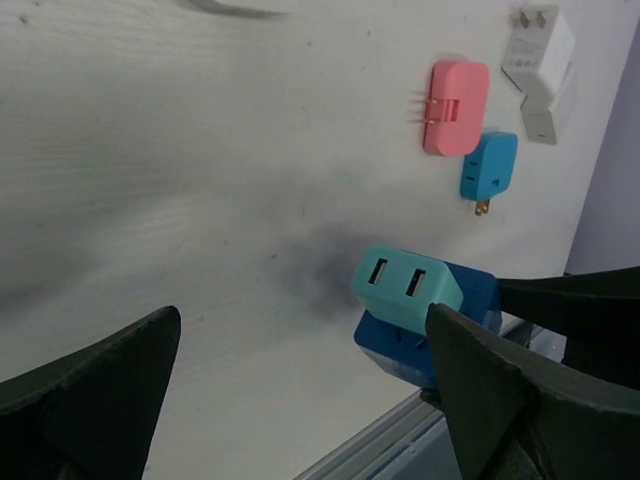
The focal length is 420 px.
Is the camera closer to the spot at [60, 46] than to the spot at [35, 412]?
no

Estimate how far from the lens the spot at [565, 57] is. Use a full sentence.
From the viewpoint of this photo, the spot at [565, 57] is 34.9 centimeters away.

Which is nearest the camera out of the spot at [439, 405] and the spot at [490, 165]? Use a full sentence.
Looking at the spot at [439, 405] and the spot at [490, 165], the camera sits closer to the spot at [439, 405].

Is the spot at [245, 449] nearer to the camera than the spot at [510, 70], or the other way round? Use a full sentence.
When the spot at [510, 70] and the spot at [245, 449] are compared by distance to the camera, the closer is the spot at [245, 449].

